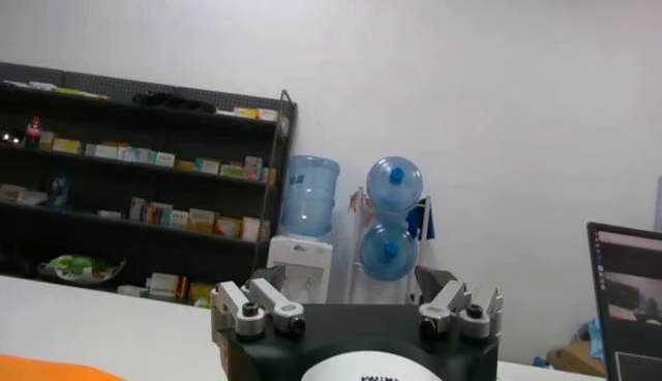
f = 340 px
- Could you check which is nearer to the camera, point (x=417, y=128) or point (x=297, y=286)?
- Point (x=297, y=286) is closer.
- Report the depth value at point (x=568, y=122). Use feet. No need to be exact.
- Point (x=568, y=122) sits about 6ft away.
- How far into the scene is point (x=233, y=101), counting from the camera? Use feet. No need to be exact.
- Maybe 7ft.
- Report the point-to-point distance between point (x=417, y=128) and point (x=313, y=89). Use feet. No need to be exact.
- The distance is about 2ft.
- How far is point (x=32, y=54) from where the picture was taken? Use feet. No need to be exact.
- The camera is 7ft from point (x=32, y=54).
- Work out how far point (x=204, y=275) is from the camera's viewpoint. Use feet. No need to be exact.
- Depth: 6ft.
- What is the distance between the camera and point (x=313, y=89)? Use feet. No need to be exact.
- It's roughly 7ft from the lens.
